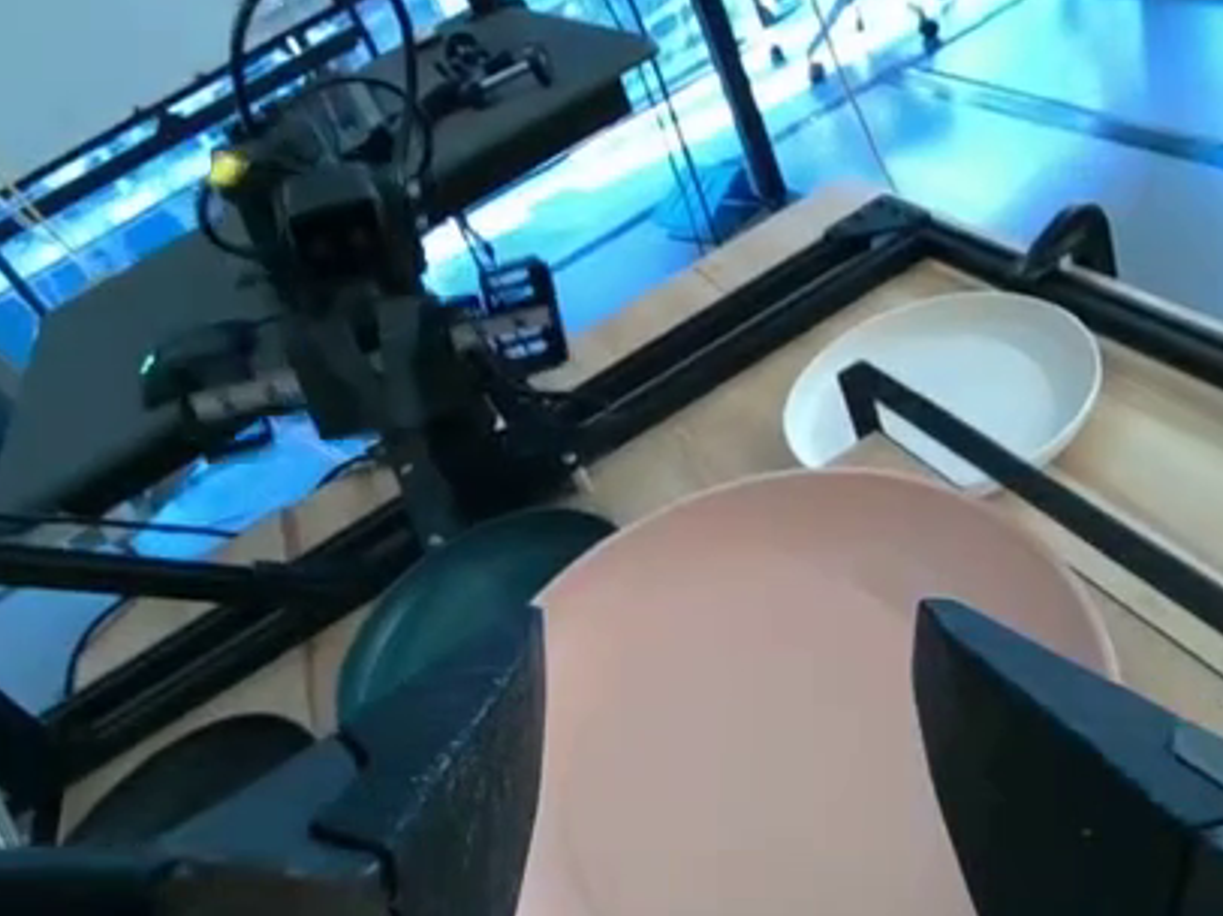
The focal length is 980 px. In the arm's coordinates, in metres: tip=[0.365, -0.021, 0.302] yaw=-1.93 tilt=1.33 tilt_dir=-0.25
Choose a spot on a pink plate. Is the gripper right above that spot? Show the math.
Pink plate: at (787, 721)
Spot straight below the gripper: below the image
Error right in the image ≈ -0.031 m
Error up in the image ≈ 0.122 m
Image right, in the arm's axes = (cos(yaw), sin(yaw)) = (cos(-1.93), sin(-1.93)) = (-0.352, -0.936)
Image up, in the arm's axes = (-sin(yaw), cos(yaw)) = (0.936, -0.352)
Move = error right × image right + error up × image up = -0.031 × (-0.352, -0.936) + 0.122 × (0.936, -0.352) = (0.125, -0.014) m
New position = tip + move = (0.365, -0.021) + (0.125, -0.014) = (0.490, -0.035) m
Length of the move = √(0.125² + (-0.014)²) = 0.126 m
Lined up (within 0.02 m)? 0.126 ≥ 0.02, so no
